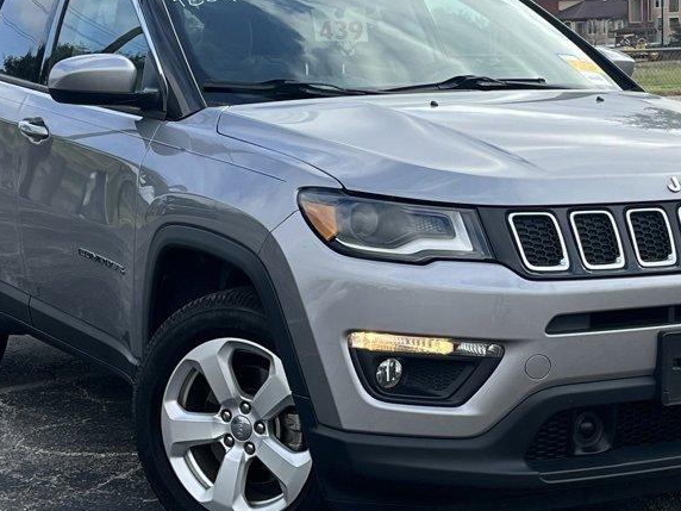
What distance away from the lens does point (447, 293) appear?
3.57m

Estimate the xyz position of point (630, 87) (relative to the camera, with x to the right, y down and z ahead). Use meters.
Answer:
(1.11, -0.64, 5.52)

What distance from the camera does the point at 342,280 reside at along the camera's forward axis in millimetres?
3671

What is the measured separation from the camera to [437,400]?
144 inches

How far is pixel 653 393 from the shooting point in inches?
144

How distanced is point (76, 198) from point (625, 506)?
2.12 meters

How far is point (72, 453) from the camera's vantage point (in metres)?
5.46

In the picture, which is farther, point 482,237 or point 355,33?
point 355,33

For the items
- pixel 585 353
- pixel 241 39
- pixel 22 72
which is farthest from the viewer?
pixel 22 72

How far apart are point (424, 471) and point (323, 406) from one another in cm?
31

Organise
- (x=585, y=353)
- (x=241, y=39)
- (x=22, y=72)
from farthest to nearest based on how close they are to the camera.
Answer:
(x=22, y=72), (x=241, y=39), (x=585, y=353)

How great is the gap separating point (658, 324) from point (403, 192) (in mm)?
732

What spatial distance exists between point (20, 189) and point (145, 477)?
1.32m

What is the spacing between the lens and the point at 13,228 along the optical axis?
18.3ft

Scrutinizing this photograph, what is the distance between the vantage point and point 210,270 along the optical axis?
176 inches

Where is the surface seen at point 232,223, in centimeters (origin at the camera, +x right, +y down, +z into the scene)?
(-30, -9, 404)

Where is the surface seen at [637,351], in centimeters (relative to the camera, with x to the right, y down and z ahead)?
(75, 24, 363)

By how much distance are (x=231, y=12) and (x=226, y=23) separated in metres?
0.07

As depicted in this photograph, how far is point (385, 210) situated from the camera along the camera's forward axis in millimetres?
3709

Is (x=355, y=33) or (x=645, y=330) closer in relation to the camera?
(x=645, y=330)

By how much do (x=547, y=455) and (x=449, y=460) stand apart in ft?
0.86

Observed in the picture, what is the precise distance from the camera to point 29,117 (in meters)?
5.47

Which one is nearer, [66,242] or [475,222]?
[475,222]
